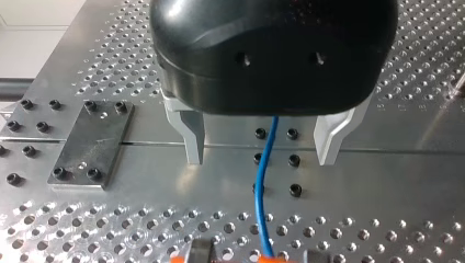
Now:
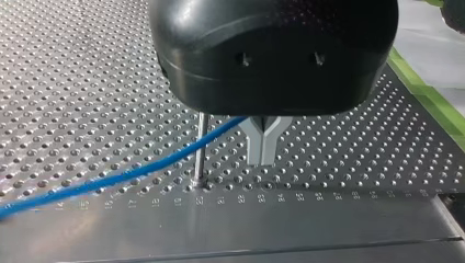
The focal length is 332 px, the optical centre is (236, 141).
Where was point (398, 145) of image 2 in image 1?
out of view
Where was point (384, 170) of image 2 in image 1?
out of view
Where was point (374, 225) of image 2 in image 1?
out of view
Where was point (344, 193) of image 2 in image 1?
out of view
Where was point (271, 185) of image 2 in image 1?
out of view
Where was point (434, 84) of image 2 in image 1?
out of view
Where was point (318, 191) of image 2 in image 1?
out of view
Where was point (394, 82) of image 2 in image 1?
out of view
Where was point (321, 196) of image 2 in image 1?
out of view
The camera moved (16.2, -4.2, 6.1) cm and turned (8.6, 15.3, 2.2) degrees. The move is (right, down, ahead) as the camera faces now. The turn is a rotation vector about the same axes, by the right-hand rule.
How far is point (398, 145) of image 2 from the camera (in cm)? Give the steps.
In image 1: out of view, so can't triangulate
Depth: about 41.6 cm
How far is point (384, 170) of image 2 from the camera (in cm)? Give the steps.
In image 1: out of view, so can't triangulate
Depth: about 37.9 cm
